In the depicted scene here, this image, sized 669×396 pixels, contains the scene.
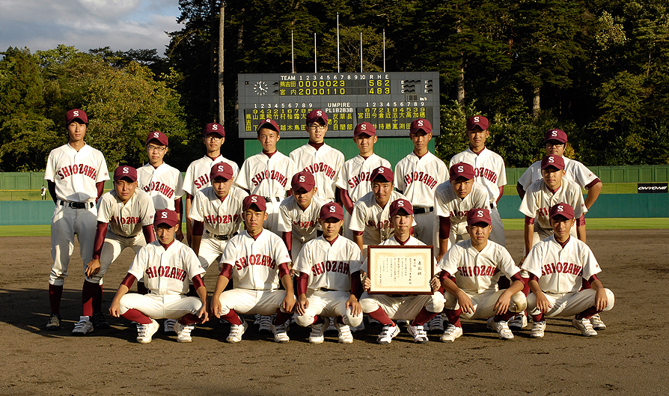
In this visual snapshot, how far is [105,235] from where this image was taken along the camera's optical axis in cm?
595

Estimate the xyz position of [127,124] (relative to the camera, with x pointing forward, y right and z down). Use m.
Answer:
(36.41, -12.66, -4.49)

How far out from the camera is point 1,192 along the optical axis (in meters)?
31.0

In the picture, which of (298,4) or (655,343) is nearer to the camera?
(655,343)

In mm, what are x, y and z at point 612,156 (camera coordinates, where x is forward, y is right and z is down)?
(34375, 16059, -2378)

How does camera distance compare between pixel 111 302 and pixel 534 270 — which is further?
pixel 111 302

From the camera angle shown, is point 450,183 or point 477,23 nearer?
point 450,183

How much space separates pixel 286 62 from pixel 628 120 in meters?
21.2

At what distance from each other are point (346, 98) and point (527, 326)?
1449 cm

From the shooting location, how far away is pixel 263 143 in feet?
21.1

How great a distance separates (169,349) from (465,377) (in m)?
2.41

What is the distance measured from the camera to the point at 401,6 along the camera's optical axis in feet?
131

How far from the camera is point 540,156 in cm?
3391

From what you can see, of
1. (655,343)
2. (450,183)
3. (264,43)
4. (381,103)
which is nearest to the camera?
(655,343)

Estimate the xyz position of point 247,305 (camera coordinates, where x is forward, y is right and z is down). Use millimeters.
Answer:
(5305, -777, 954)

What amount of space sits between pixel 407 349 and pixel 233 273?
1.97m

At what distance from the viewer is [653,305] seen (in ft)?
21.5

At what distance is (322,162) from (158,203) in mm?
1844

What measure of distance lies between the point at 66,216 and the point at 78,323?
1.09 m

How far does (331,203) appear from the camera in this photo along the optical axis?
17.8ft

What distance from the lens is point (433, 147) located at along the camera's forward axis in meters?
21.0

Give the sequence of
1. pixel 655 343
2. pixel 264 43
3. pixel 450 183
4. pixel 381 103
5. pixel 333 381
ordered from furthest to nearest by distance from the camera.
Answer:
pixel 264 43, pixel 381 103, pixel 450 183, pixel 655 343, pixel 333 381

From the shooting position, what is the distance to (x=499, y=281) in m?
5.86
